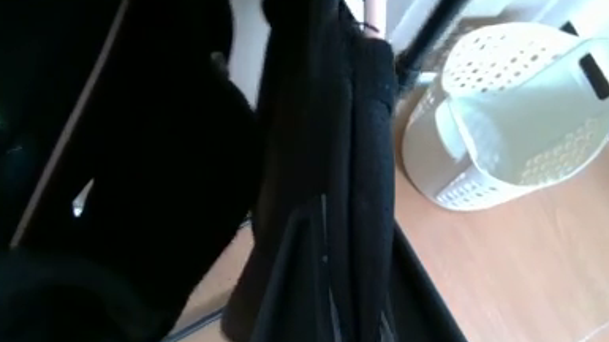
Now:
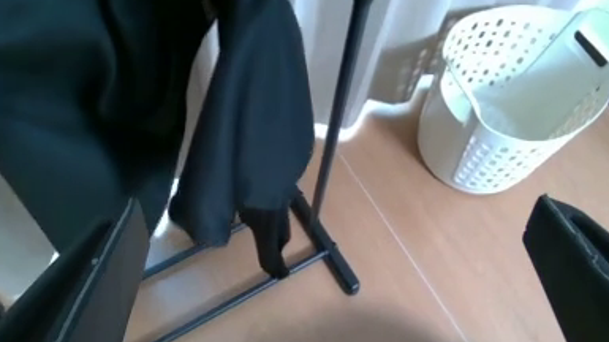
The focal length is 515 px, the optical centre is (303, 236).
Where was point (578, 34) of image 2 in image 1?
[585, 58]
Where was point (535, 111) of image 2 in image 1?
[525, 127]
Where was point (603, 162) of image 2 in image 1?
[583, 177]
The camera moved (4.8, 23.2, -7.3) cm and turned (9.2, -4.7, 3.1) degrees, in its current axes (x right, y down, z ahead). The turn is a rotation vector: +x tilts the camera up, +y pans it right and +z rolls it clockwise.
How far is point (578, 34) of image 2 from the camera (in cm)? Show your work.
In image 1: (585, 58)
Lens distortion: small
Corrected for the turn = (585, 58) rotated by (-9.2, 4.7, -3.1) degrees = (620, 124)
Parallax in y = 124 − 34 = 90 px
Pixels from centre = 124 − 236 = -112 px
Depth = (focal length × move down − pixels from centre × move ahead) ÷ parallax = (515 × 23.2 − (-112) × (-7.3)) ÷ 90 = (11948 − 817.6) ÷ 90 = 11130.4 ÷ 90 = 123.7 cm
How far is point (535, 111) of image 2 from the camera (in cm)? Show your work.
In image 1: (525, 127)
Lens distortion: small
Corrected for the turn = (525, 127) rotated by (-9.2, 4.7, -3.1) degrees = (567, 196)
Parallax in y = 196 − 111 = 85 px
Pixels from centre = 196 − 236 = -40 px
Depth = (focal length × move down − pixels from centre × move ahead) ÷ parallax = (515 × 23.2 − (-40) × (-7.3)) ÷ 85 = (11948 − 292) ÷ 85 = 11656 ÷ 85 = 137.1 cm
